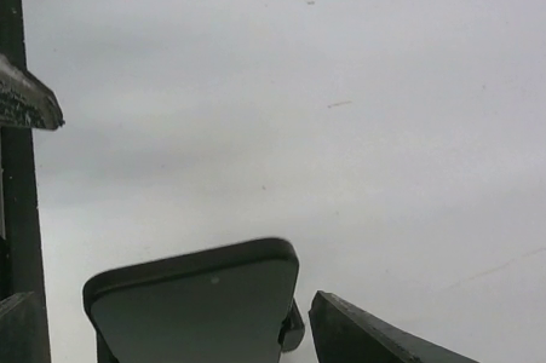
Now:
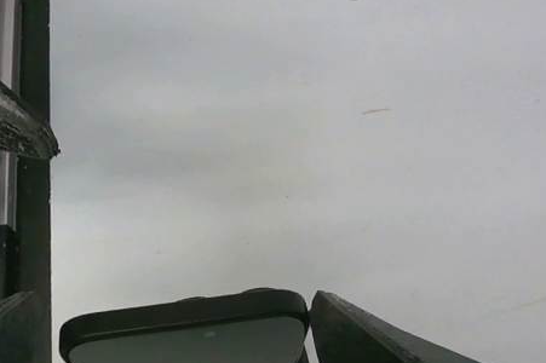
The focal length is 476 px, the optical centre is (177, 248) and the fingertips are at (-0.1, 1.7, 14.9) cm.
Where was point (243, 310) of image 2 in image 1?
[244, 255]
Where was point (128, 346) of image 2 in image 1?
[143, 300]
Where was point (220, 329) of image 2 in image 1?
[224, 275]
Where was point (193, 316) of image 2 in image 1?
[199, 264]
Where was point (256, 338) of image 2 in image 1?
[252, 285]
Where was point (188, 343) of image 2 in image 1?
[195, 291]
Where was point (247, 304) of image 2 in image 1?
[247, 250]
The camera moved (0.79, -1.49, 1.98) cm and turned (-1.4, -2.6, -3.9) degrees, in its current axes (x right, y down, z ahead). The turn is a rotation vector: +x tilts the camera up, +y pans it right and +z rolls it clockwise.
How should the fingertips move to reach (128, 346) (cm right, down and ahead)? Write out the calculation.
Match in image 1: (143, 300)
Lens distortion: small
Corrected for the turn = (143, 300) rotated by (1.4, 2.6, 3.9) degrees = (162, 286)
Shift in y = 286 − 346 = -60 px
Pixels from centre = 286 − 248 = 38 px
Depth = (focal length × move down − pixels from centre × move ahead) ÷ shift = (476 × (-1.49) − 38 × 1.98) ÷ (-60) = (-709.24 − 75.24) ÷ (-60) = -784.48 ÷ (-60) = 13.1 cm
Right of the camera = (x − centre x) × depth ÷ focal length = (128 − 177) × 13.1 ÷ 476 = -1.3 cm
Down from the camera = (y − centre y) × depth ÷ focal length = (346 − 248) × 13.1 ÷ 476 = 2.7 cm
From the fingertips = (right, down, depth) − fingertips = (-1.3, 2.7, 13.1) − (-0.1, 1.7, 14.9) = (-1.2, 1.0, -1.8) cm
If I closed now, would that point be between the fingertips? yes
